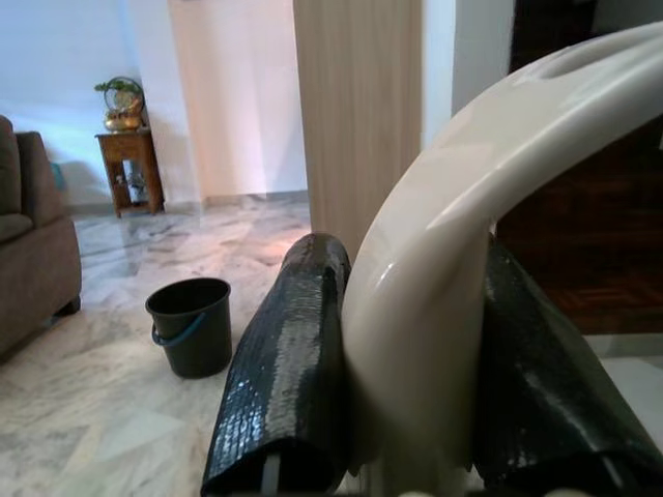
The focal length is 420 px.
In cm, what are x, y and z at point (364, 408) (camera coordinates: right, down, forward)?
(0.5, 2.5, 6.2)

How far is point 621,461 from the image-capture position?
2.74 inches

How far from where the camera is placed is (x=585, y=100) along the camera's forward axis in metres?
0.079

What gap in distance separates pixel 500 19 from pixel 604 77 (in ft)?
3.756

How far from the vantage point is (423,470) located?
63 mm

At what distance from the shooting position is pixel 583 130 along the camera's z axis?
8.2 centimetres

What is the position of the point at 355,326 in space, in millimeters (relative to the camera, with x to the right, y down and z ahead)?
(4, 13, 62)

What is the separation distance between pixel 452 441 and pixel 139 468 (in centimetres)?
122.1

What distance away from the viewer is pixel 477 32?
3.416 ft

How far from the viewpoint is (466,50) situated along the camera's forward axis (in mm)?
1056

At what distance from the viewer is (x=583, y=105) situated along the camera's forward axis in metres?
0.080

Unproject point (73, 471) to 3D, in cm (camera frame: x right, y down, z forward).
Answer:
(-64.4, 57.4, 104.6)

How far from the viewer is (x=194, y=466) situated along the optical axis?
1.037 meters

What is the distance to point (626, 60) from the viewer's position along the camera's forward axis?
0.250 feet
